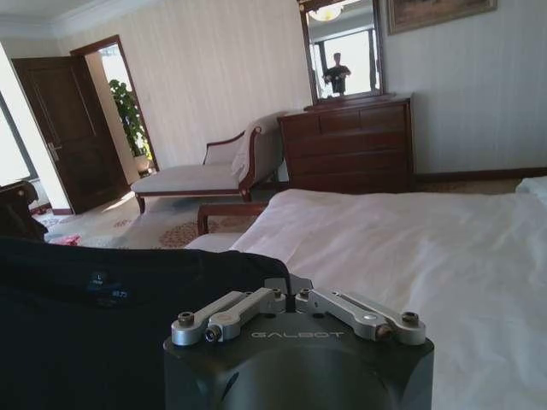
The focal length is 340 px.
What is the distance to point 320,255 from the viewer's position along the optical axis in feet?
3.573

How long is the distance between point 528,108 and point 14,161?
5433 mm

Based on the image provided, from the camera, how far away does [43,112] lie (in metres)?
4.010

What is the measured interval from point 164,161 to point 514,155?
384.3 cm

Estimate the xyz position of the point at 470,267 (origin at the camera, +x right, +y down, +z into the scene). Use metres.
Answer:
(0.531, 0.159, 0.879)

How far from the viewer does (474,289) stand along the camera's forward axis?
0.798m

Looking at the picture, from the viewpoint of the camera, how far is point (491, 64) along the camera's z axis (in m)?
2.667

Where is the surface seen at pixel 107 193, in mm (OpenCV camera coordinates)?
(-2308, -206, 4734)

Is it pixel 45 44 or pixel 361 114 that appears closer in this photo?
pixel 361 114

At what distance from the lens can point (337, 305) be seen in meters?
0.143

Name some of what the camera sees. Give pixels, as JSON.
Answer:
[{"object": "T-shirt", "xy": [102, 333]}]

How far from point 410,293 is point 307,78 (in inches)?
112.90

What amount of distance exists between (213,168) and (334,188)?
1.418 m

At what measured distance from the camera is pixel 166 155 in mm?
4386

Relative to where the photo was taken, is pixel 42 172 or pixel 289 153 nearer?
pixel 289 153

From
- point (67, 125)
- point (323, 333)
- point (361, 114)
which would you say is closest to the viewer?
point (323, 333)

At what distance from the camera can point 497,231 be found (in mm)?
1046

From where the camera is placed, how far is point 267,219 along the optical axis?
4.828ft
